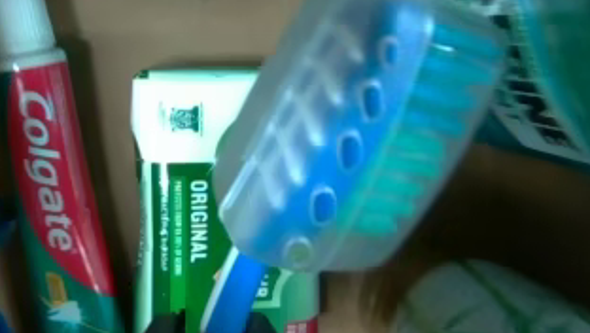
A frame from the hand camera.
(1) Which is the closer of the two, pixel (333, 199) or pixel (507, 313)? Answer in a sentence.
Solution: Depth-wise, of pixel (333, 199) and pixel (507, 313), the nearer is pixel (333, 199).
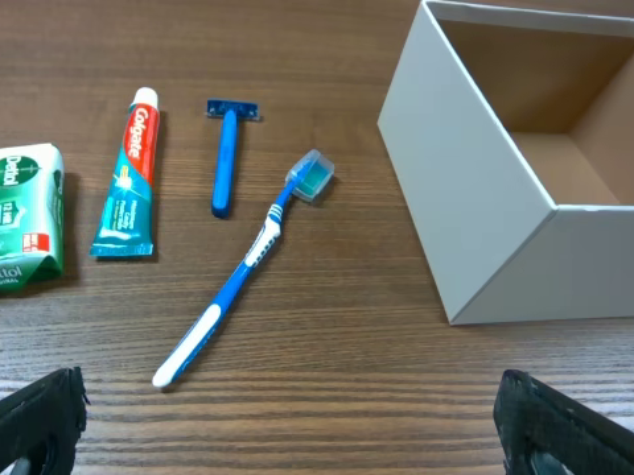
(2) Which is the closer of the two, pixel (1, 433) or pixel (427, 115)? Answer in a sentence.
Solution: Depth-wise, of pixel (1, 433) and pixel (427, 115), the nearer is pixel (1, 433).
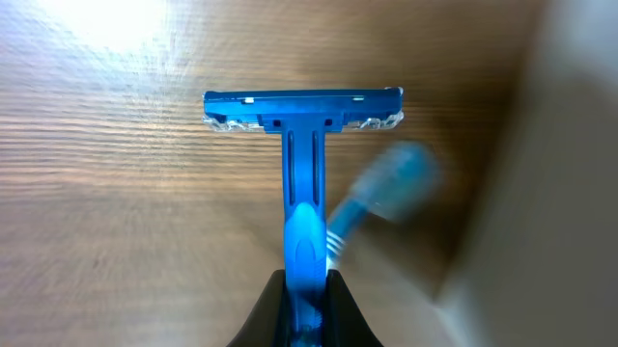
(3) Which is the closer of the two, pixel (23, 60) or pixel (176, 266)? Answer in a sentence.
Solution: Depth-wise, of pixel (23, 60) and pixel (176, 266), the nearer is pixel (23, 60).
